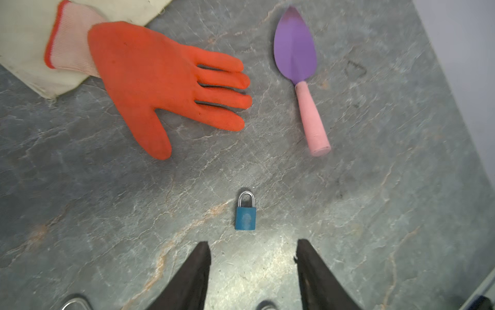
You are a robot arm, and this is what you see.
If I put my fingers on the right side of the small blue padlock located at (245, 214), from the camera's view, are they between the small blue padlock located at (245, 214) and the orange glove located at (160, 80)?
No.
Working right-to-left across the frame, which of the small blue padlock located at (245, 214) and the orange glove located at (160, 80) gets handled last, the small blue padlock located at (245, 214) or the orange glove located at (160, 80)?
The orange glove.
